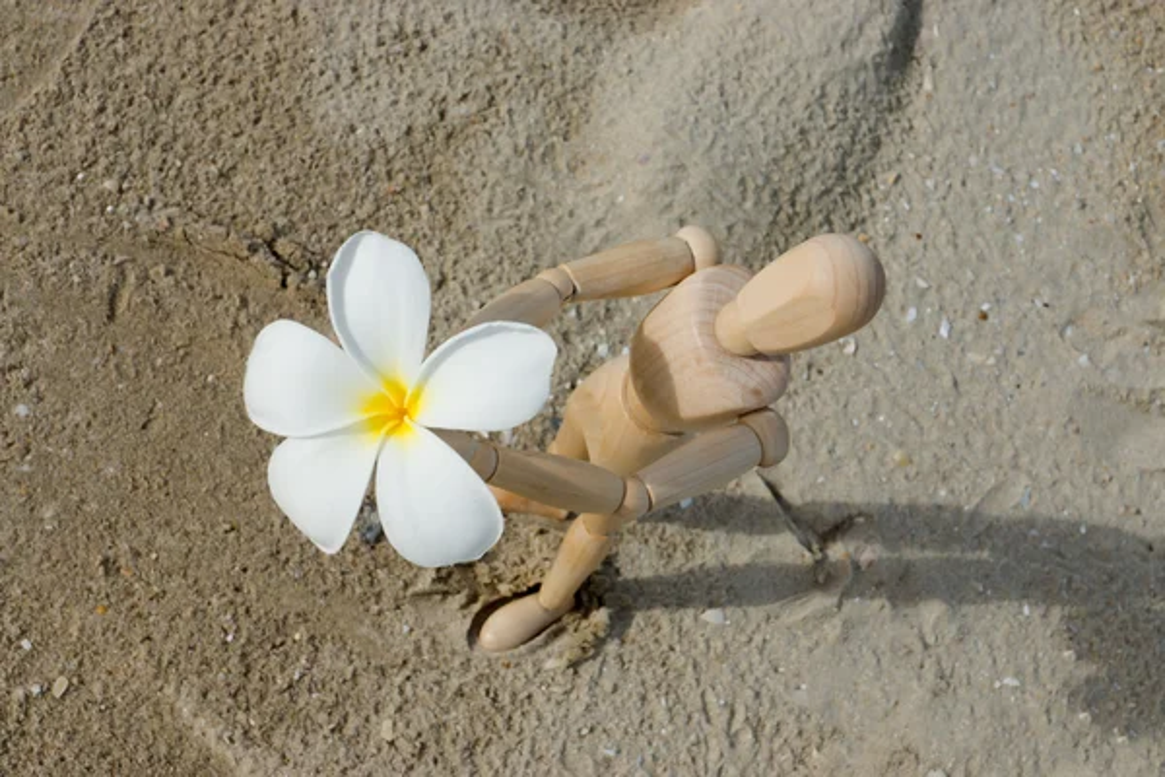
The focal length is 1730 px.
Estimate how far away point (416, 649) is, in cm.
57.4
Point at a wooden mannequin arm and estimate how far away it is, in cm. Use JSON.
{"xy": [604, 276], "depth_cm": 45.2}
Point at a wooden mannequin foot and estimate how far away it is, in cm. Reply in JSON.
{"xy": [517, 624], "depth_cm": 56.3}
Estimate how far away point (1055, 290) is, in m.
0.68
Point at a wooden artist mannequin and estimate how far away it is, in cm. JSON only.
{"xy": [666, 391], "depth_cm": 44.5}
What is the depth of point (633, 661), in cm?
58.6
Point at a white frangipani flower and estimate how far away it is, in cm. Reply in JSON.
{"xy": [391, 406], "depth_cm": 38.9}
